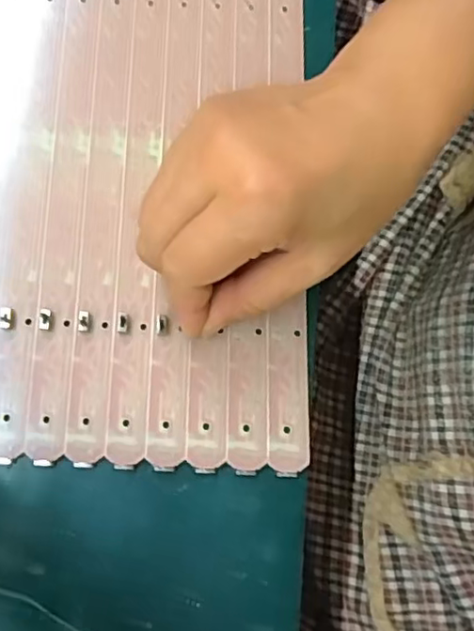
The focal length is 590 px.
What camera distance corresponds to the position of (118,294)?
261 millimetres

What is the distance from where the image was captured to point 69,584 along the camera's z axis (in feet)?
0.781

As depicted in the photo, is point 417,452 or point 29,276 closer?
point 29,276

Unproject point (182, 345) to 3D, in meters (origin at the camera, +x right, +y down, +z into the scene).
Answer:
(-0.026, 0.013, 0.261)

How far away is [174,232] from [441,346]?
0.583ft

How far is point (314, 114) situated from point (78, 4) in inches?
6.23

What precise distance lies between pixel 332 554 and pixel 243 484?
129 millimetres

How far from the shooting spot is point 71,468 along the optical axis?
245mm

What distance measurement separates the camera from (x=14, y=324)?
25.2cm

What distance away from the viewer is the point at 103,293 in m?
0.261

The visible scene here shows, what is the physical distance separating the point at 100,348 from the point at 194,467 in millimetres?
65

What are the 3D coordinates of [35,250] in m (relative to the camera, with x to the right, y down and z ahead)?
(-0.094, -0.030, 0.259)

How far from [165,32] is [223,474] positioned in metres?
0.217

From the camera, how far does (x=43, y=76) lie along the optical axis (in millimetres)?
275

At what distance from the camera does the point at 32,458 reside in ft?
0.799

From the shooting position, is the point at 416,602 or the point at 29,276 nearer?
the point at 29,276

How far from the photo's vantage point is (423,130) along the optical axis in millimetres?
216

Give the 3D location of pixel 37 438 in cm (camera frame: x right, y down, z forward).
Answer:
(-8.7, 5.2, 24.5)

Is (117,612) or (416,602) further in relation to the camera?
(416,602)

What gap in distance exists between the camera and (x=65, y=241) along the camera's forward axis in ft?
0.862

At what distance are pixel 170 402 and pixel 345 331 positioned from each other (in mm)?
178
